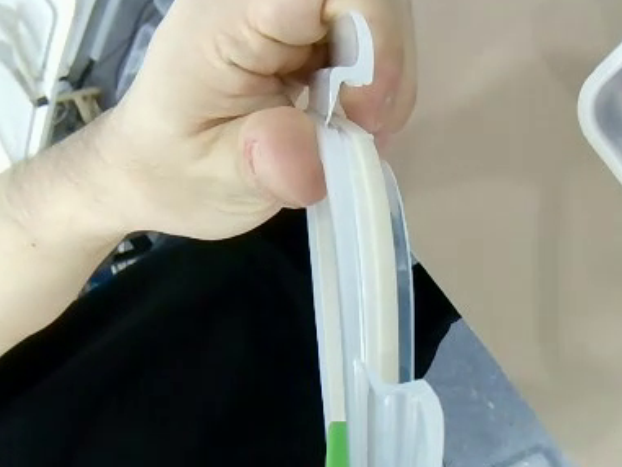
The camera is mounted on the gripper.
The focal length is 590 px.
I need to know if the spot at (x=216, y=131) is closer than 100 mm to the camera. (Y/N) N
What's the depth of the spot at (x=604, y=391) in this frame? 440 mm
What is the depth value of the spot at (x=288, y=2)? 157 mm
In terms of distance to the camera, which is greater: the spot at (x=263, y=87) or the spot at (x=436, y=48)? the spot at (x=436, y=48)
Need depth of the spot at (x=48, y=459) from the camera. 400 mm
is the camera less than 800 mm away from the spot at (x=559, y=120)
(Y/N) Y
